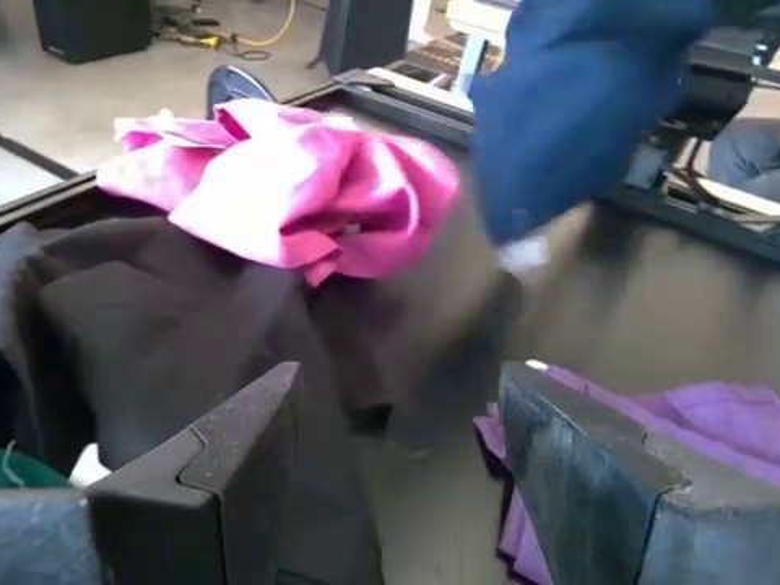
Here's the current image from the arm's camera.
<question>How far ahead of your fingertips is the magenta towel @ <317, 195>, counting only the way the gripper faces?</question>
<answer>0.240 m</answer>
<question>If I wanted my jaws lined up with the magenta towel @ <317, 195>, how far would I slide sideways?</question>
<answer>0.038 m to the left</answer>
